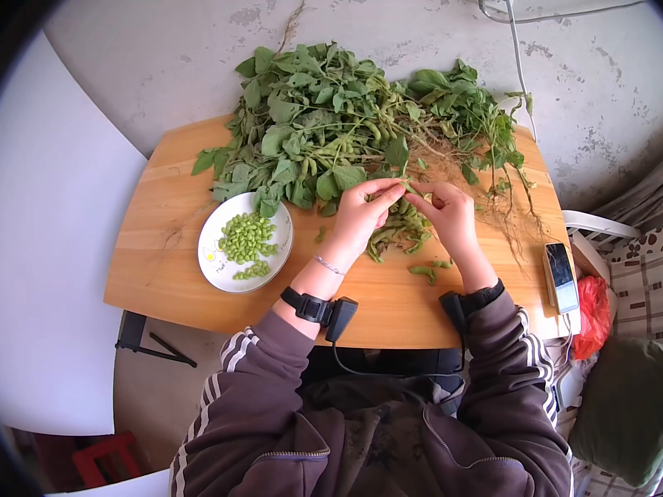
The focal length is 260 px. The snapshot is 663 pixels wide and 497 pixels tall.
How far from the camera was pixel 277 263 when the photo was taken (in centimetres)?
45.0

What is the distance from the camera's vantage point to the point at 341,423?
269 millimetres

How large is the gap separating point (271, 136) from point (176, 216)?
304mm

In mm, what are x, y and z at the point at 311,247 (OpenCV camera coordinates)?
(-37, -3, 466)

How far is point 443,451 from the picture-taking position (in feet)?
0.627

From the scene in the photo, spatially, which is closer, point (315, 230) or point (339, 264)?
point (339, 264)

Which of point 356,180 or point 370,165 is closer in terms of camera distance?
point 356,180

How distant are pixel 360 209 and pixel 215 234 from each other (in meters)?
0.306

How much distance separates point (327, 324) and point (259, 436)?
19.8 cm

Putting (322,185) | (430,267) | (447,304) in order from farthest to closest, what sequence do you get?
(322,185) > (430,267) > (447,304)

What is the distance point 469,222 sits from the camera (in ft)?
1.067

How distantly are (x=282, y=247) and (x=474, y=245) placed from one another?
0.324 meters

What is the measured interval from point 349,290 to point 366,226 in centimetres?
13.0

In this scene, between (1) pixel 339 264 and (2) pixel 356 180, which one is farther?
(2) pixel 356 180

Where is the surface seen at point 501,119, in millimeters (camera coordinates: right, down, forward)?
(370, -299, 424)

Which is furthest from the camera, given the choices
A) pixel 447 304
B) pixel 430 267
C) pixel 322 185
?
pixel 322 185

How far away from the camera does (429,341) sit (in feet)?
1.274

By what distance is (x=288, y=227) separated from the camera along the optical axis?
0.460 m

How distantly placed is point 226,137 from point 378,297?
568mm

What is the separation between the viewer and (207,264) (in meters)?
0.451

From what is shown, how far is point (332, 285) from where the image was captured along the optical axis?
37.4 cm

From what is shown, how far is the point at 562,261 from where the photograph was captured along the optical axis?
1.186 feet

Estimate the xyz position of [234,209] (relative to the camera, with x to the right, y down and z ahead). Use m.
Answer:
(-0.201, -0.080, 0.496)
